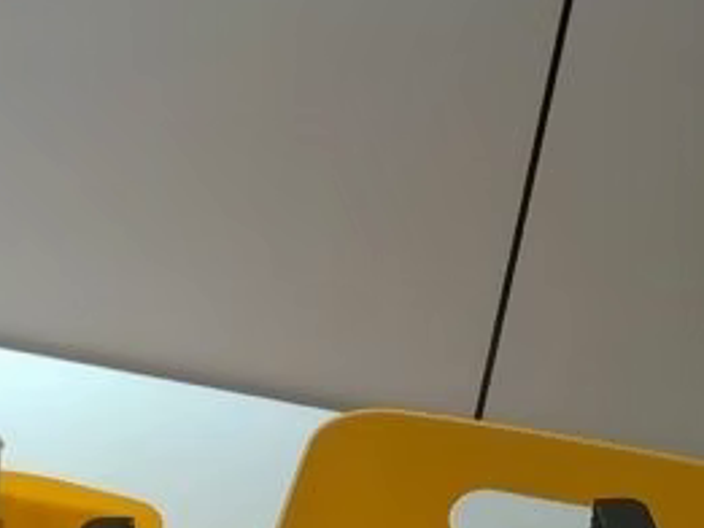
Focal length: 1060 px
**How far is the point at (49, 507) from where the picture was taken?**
408 millimetres

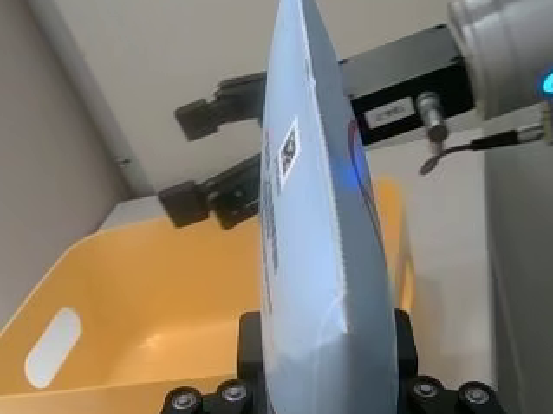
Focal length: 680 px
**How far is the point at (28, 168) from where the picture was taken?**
830 millimetres

